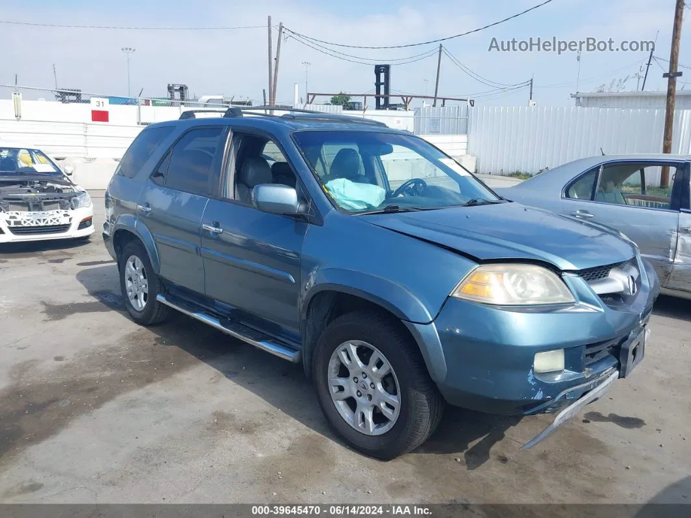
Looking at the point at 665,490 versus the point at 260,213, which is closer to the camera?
the point at 665,490

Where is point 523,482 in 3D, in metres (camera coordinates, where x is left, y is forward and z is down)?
(-0.94, 3.25, 1.19)

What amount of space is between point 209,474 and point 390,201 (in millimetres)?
1935

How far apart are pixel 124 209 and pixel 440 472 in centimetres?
375

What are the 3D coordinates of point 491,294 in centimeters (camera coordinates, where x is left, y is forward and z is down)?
(-70, 291, 17)

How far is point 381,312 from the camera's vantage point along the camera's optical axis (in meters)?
3.26

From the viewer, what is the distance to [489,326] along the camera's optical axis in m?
2.84

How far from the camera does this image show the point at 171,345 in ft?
17.1

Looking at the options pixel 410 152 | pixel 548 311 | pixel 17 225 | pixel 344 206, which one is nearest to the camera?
pixel 548 311

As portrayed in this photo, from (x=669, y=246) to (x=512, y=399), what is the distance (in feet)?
12.2

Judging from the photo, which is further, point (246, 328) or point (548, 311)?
point (246, 328)

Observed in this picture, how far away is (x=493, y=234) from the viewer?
3.31 meters

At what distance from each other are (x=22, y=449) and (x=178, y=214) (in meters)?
2.00

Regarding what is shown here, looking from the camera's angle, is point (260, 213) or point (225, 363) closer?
point (260, 213)

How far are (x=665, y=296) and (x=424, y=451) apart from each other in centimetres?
456

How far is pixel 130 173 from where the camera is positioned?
5.66 metres

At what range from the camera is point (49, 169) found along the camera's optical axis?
31.7 ft

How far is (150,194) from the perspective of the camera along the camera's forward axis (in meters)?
5.21

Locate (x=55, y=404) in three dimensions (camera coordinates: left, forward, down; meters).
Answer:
(1.94, 4.08, 0.97)

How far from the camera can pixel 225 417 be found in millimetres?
3904

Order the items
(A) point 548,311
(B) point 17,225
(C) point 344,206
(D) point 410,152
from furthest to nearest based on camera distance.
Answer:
(B) point 17,225
(D) point 410,152
(C) point 344,206
(A) point 548,311

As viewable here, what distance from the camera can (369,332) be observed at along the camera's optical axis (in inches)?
126

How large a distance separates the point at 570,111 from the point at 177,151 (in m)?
18.4
